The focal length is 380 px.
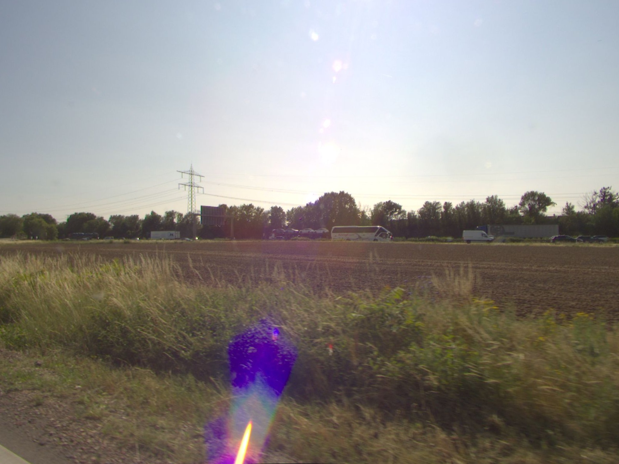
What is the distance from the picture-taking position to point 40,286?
737cm

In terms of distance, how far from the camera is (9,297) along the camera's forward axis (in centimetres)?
750

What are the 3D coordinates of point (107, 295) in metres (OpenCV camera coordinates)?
(-3.37, 1.03, 6.15)

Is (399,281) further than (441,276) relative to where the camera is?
No

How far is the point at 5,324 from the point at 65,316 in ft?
5.83

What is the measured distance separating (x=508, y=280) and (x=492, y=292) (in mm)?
4273

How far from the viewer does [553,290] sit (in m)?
12.0

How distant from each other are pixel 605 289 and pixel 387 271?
7.86 meters

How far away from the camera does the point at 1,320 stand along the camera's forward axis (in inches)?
276

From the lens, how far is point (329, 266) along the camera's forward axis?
1961 centimetres

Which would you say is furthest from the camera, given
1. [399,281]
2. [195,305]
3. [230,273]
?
[230,273]

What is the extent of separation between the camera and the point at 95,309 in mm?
5851

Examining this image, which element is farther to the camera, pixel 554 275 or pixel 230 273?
pixel 554 275

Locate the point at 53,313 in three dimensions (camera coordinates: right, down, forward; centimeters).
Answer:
(-459, 140, 654)

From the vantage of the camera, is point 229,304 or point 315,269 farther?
point 315,269

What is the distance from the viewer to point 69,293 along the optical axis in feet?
22.2

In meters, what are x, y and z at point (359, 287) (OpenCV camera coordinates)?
(1.58, 1.69, 12.12)

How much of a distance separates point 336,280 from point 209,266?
798 centimetres

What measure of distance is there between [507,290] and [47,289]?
12401 millimetres

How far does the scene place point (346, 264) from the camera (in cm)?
2193

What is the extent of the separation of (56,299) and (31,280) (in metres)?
1.35

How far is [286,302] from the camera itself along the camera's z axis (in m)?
5.68

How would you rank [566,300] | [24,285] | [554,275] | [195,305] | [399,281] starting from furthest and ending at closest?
[554,275], [399,281], [566,300], [24,285], [195,305]
